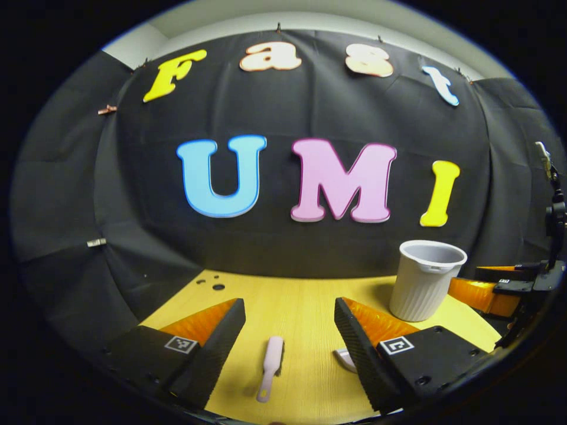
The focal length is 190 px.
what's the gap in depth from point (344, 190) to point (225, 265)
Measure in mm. Approx. 153 mm
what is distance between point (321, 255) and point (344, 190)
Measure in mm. Approx. 299 mm
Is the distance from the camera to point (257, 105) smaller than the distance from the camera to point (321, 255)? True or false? True
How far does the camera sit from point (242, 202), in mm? Approx. 661 mm
